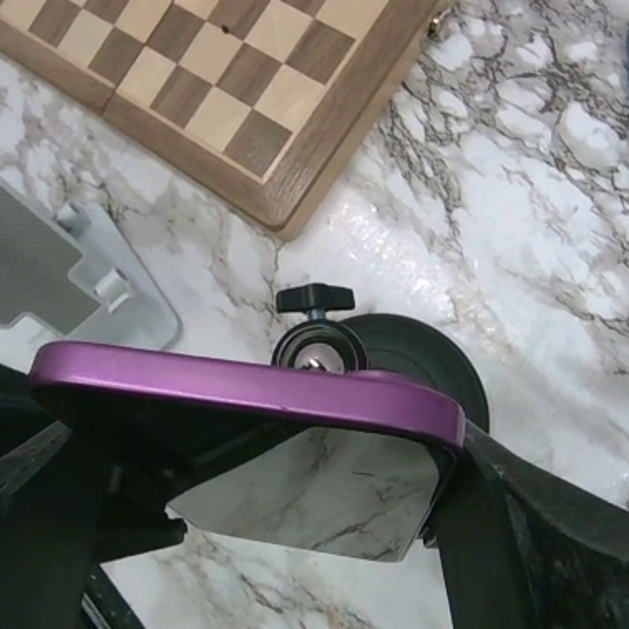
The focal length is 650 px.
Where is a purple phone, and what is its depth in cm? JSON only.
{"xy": [317, 462], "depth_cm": 12.7}
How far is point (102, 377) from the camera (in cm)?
10.4
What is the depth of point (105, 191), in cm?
42.4
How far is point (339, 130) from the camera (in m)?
0.355
